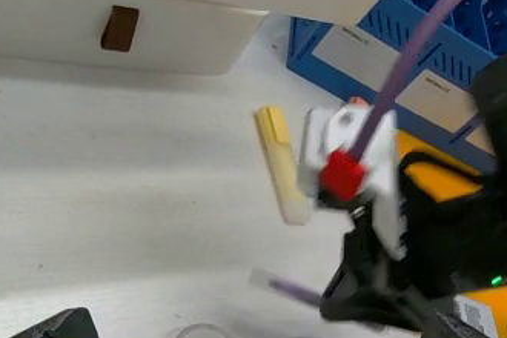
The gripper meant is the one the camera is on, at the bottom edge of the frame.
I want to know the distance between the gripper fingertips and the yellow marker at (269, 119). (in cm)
About 41.7 cm from the yellow marker at (269, 119).

